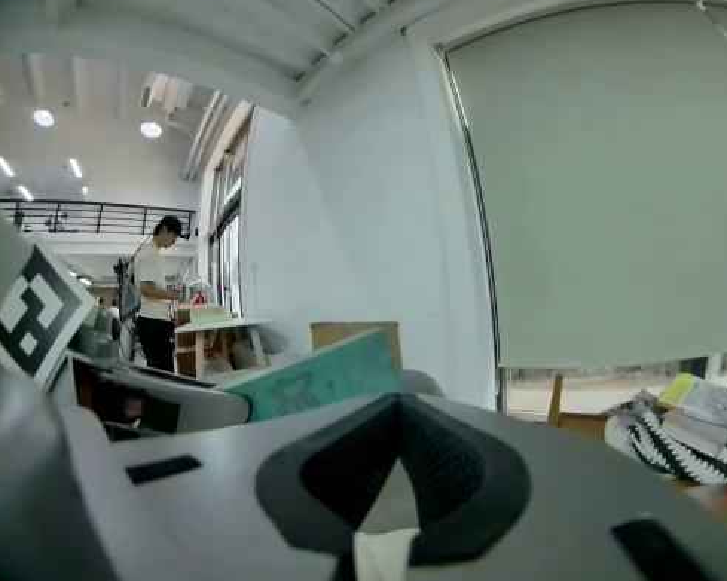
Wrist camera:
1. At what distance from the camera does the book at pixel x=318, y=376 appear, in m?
approximately 0.197 m
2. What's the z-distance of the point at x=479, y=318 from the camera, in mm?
approximately 741 mm
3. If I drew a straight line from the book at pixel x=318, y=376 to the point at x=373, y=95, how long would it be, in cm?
approximately 142.7 cm
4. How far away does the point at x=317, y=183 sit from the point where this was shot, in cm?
approximately 135.0 cm
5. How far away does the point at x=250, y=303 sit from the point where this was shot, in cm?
approximately 218.1 cm
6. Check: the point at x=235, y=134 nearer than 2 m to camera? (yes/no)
no
